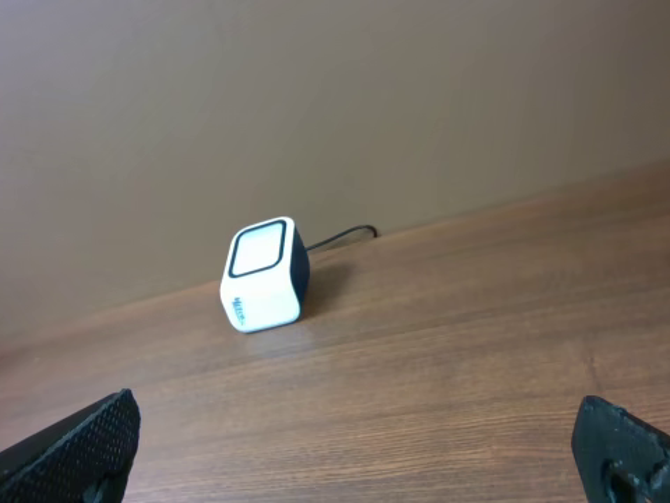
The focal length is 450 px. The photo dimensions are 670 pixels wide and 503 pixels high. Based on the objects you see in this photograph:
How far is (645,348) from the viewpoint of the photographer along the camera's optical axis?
0.31m

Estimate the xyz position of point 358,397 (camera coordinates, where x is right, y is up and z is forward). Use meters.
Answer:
(0.019, -0.120, 0.373)

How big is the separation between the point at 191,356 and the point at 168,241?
0.24 metres

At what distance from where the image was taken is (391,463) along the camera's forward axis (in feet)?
1.00

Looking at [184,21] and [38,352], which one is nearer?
[184,21]

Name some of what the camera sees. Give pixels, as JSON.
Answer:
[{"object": "thin cable", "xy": [330, 241]}]

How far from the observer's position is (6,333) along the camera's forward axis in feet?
2.80

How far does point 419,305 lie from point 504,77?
0.956ft

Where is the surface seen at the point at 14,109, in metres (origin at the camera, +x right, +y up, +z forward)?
(-0.442, 0.196, 0.640)

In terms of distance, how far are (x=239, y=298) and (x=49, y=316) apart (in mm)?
504

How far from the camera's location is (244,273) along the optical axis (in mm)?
529

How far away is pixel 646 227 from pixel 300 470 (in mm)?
391

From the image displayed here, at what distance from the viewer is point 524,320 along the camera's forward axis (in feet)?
1.24

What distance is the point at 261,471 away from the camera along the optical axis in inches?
13.50

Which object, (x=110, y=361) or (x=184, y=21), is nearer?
(x=184, y=21)

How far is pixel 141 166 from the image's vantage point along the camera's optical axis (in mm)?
653

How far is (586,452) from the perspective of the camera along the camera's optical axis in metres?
0.09

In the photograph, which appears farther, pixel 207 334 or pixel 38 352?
pixel 38 352
